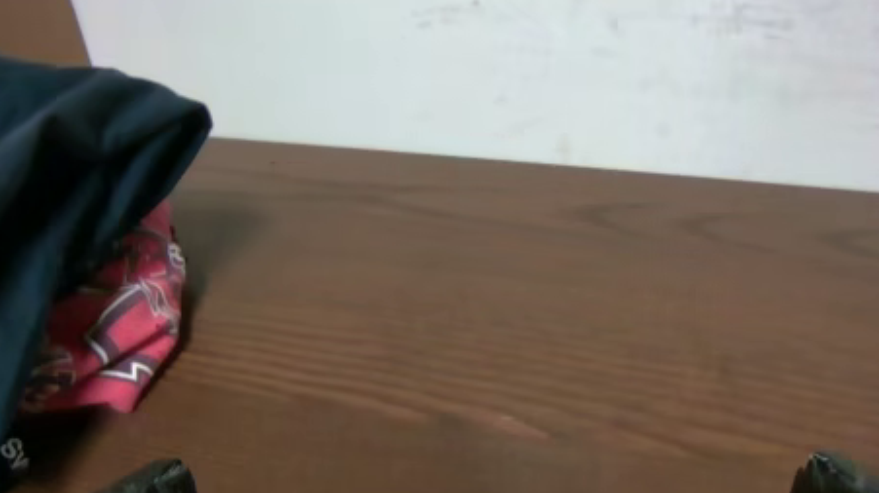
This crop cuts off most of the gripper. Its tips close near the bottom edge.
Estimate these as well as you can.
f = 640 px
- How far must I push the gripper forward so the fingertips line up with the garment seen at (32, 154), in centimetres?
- Close to 20.2 centimetres.
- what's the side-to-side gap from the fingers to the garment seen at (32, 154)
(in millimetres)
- 208 millimetres left.
